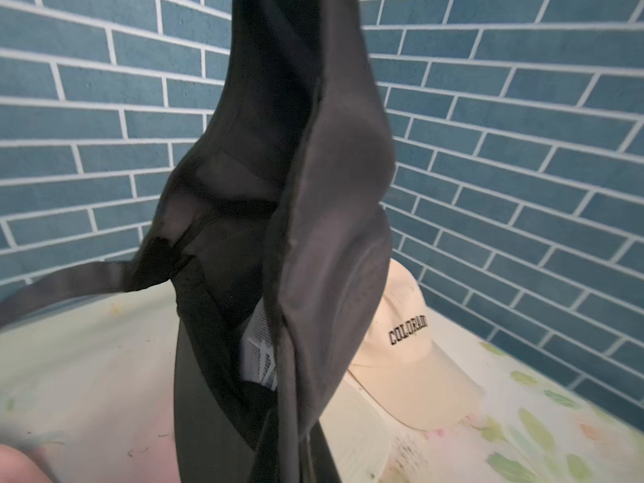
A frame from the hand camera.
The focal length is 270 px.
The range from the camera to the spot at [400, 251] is 62.8 cm.
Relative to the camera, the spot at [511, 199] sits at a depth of 48.8 cm.
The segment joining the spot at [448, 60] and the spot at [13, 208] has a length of 66.9 cm.
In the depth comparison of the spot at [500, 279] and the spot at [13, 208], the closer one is the spot at [13, 208].
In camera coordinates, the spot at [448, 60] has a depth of 50.4 cm.
